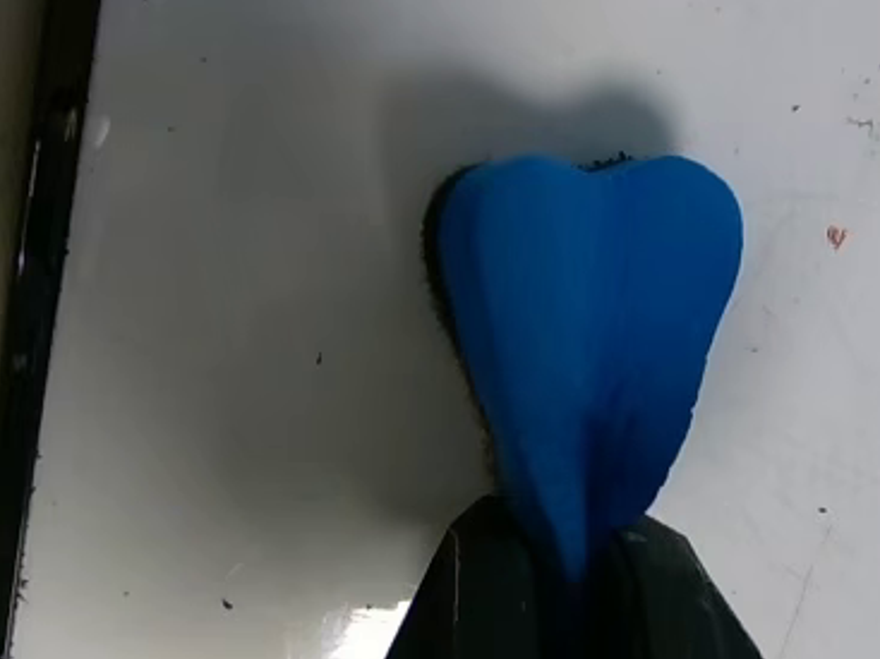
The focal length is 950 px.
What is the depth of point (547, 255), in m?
0.103
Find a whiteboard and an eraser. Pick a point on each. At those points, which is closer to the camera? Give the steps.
Whiteboard: at (878, 106), depth ≈ 12.9 cm
Eraser: at (586, 319), depth ≈ 10.7 cm
Comparison: 10.7 < 12.9
Answer: eraser
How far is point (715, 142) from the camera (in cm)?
12.4
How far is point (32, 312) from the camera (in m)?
0.102
